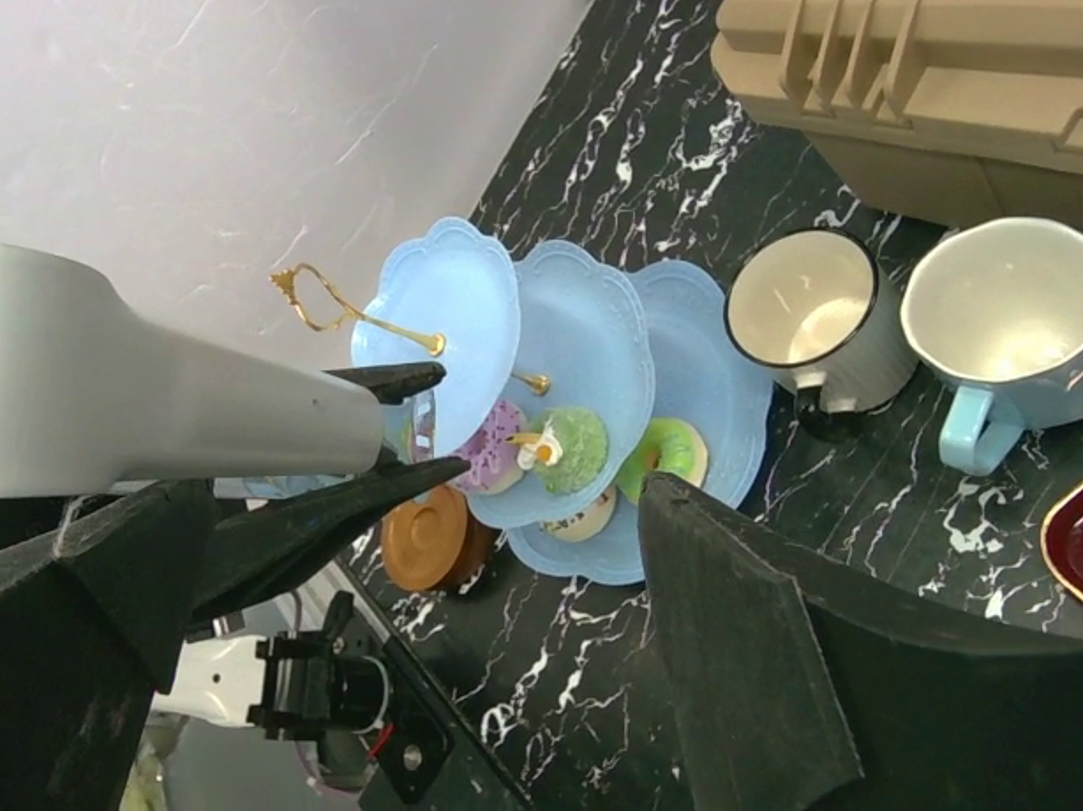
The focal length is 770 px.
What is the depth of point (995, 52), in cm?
29.9
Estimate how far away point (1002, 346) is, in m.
0.348
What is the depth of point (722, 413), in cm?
54.8
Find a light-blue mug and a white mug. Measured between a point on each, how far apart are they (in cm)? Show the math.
Light-blue mug: at (1011, 309), depth ≈ 34.9 cm
White mug: at (814, 298), depth ≈ 43.7 cm
Gap in the image plane ≈ 5.4 cm
Depth gap = 43.7 - 34.9 = 8.8 cm
Distance = √(gap in the image plane² + depth gap²) = √(5.4² + 8.8²) = 10.3 cm
